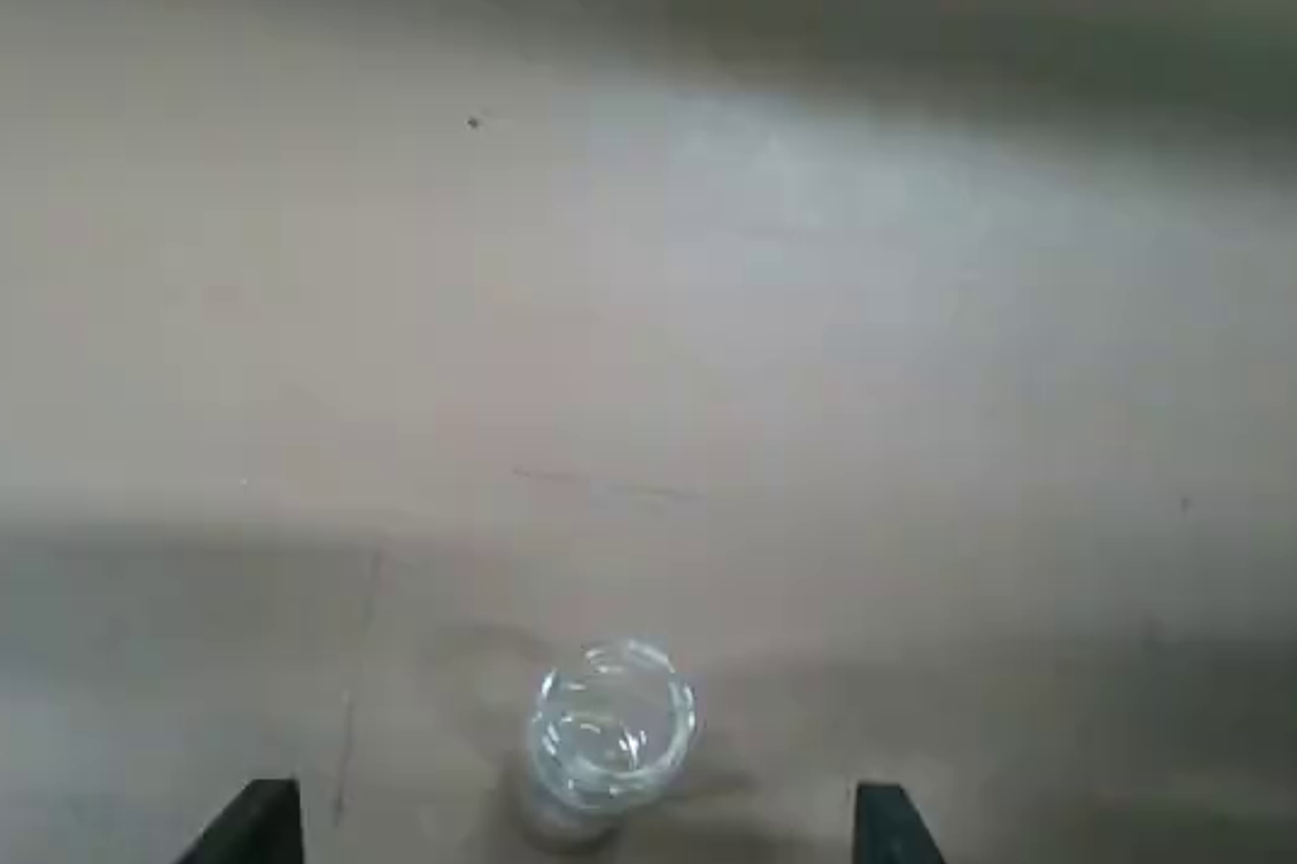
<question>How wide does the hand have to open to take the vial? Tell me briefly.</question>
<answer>Looks like 1.7 inches.</answer>
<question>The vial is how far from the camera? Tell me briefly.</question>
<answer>The vial sits about 7.9 inches away.</answer>
